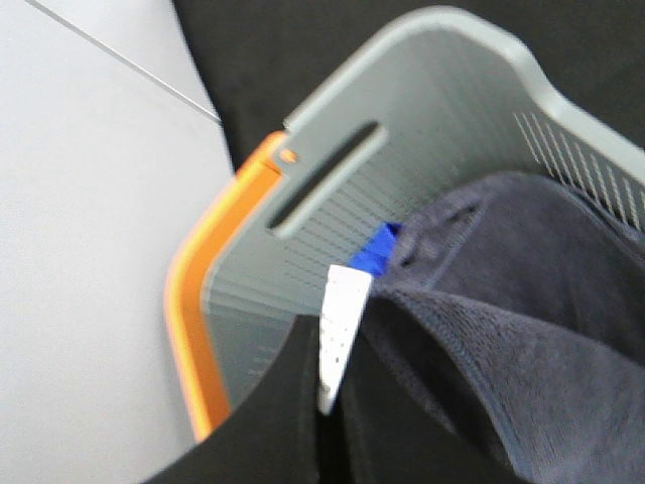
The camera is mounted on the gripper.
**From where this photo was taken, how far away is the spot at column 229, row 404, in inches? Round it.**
approx. 12 inches

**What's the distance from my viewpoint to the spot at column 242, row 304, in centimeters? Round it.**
approx. 38 centimeters

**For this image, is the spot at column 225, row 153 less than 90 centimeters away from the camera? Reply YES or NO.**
YES

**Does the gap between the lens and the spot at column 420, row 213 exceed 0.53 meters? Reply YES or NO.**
NO

